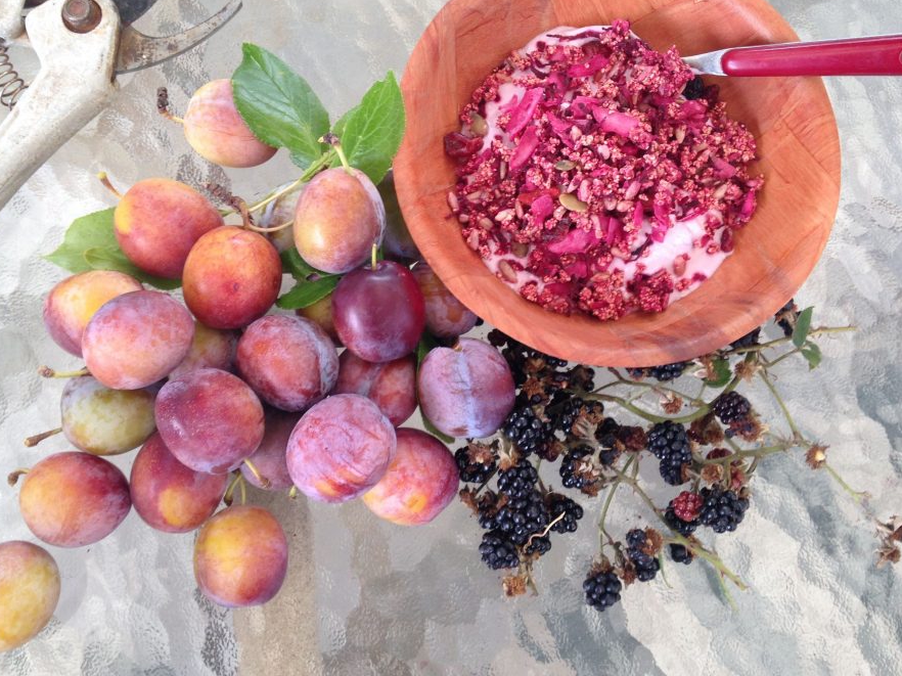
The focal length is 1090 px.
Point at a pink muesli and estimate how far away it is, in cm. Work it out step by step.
Position in the image: (598, 175)
Edges: (460, 115), (736, 228)
Size in the image = √((736 - 460)² + (228 - 115)²) = 298 px
Physical size ≈ 10.8 cm
Depth = focal length · physical size / size in the image = 1090 · 10.8 / 298 = 39.5 cm
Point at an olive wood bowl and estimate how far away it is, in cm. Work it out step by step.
Position in the image: (661, 21)
Edges: (450, 0), (802, 279)
Size in the image = √((802 - 450)² + (279 - 0)²) = 449 px
Physical size ≈ 16.3 cm
Depth = focal length · physical size / size in the image = 1090 · 16.3 / 449 = 39.6 cm
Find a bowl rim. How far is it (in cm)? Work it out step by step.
Position in the image: (586, 324)
Edges: (442, 10), (742, 333)
Size in the image = √((742 - 442)² + (333 - 10)²) = 441 px
Physical size ≈ 15.4 cm
Depth = focal length · physical size / size in the image = 1090 · 15.4 / 441 = 38.1 cm
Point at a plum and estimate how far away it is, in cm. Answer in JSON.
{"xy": [7, 595], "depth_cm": 36.4}
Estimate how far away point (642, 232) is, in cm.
39.7
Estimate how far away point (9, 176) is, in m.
0.396
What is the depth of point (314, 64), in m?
0.467
